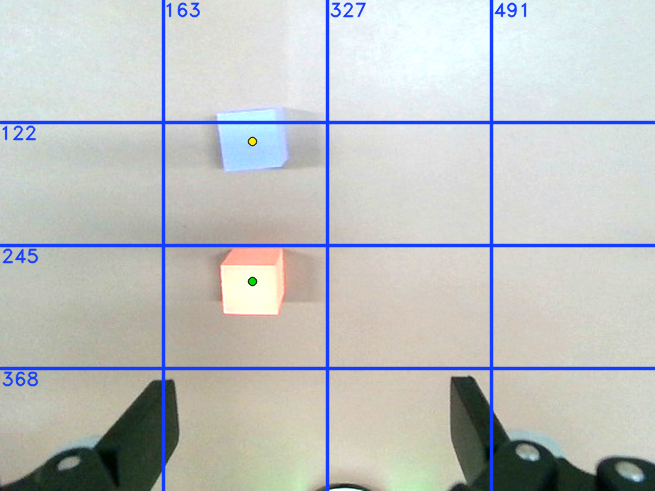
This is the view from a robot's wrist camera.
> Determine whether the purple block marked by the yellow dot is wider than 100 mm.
nope
